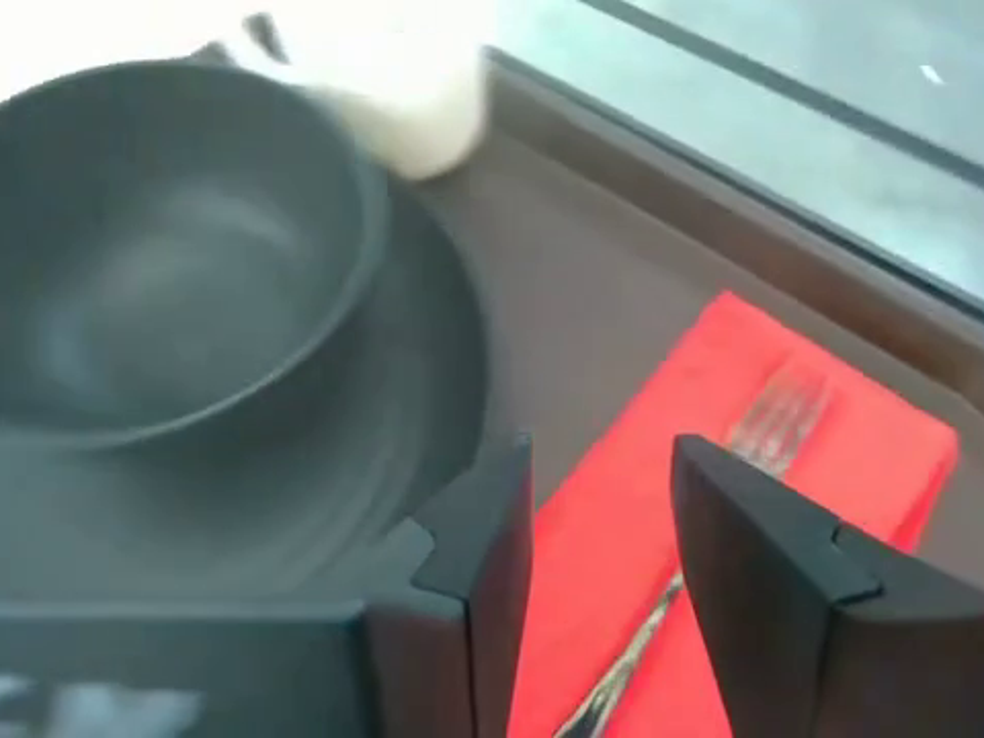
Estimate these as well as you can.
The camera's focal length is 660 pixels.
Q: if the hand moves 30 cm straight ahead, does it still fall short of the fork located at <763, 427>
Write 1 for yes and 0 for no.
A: 0
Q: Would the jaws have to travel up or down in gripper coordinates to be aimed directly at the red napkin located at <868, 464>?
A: down
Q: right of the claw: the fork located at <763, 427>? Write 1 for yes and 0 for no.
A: 1
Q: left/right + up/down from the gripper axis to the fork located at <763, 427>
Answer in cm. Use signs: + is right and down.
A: (8.2, 6.1)
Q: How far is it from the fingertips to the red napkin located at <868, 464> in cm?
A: 19.7
